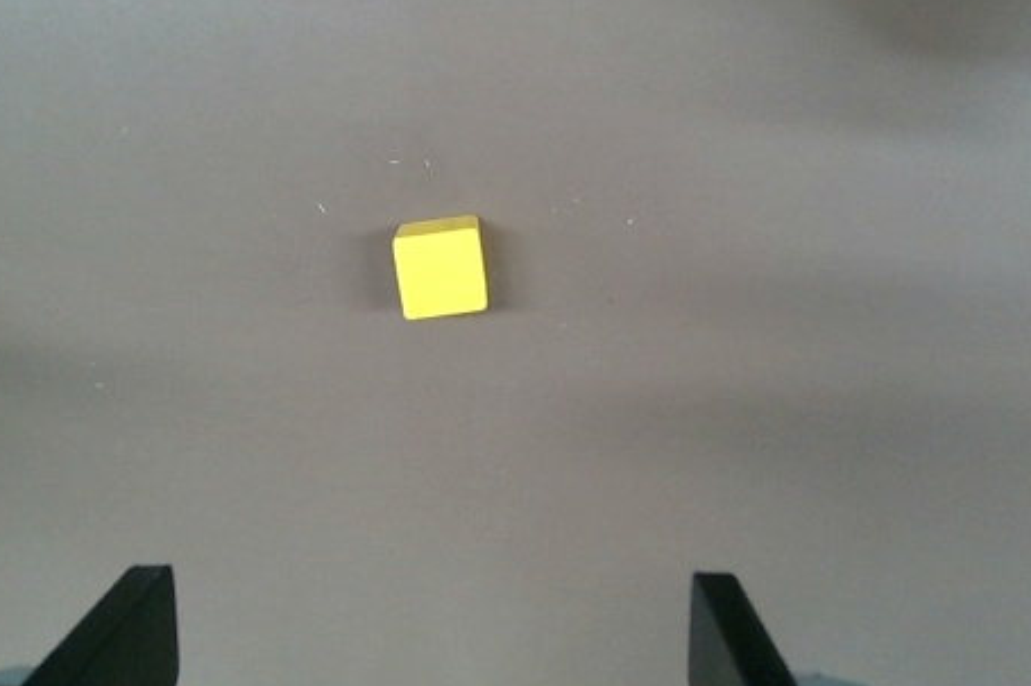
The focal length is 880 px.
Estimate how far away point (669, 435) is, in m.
0.585
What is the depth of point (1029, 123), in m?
0.534
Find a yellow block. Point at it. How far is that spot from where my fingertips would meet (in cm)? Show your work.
Where the fingertips would meet: pixel (441, 594), depth ~ 16.4 cm
Yellow block: pixel (436, 250), depth ~ 50.5 cm
Ahead = object depth - fingertip depth = 50.5 - 16.4 = 34.1 cm
Right of the fingertips ~ -2.6 cm
Down from the fingertips ~ -7.4 cm
Straight-line distance = sqrt(ahead**2 + right**2 + down**2) = sqrt(34.1**2 + (-2.6)**2 + (-7.4)**2) = 35.0 cm
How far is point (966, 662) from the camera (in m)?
0.625
